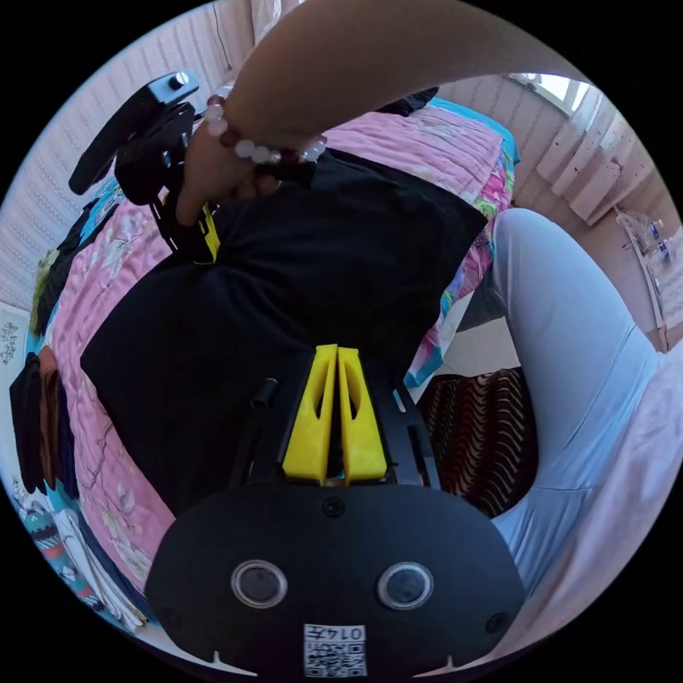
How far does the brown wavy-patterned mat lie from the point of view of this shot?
Depth: 23.4 centimetres.

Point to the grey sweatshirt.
No grey sweatshirt in view, so I can't say.

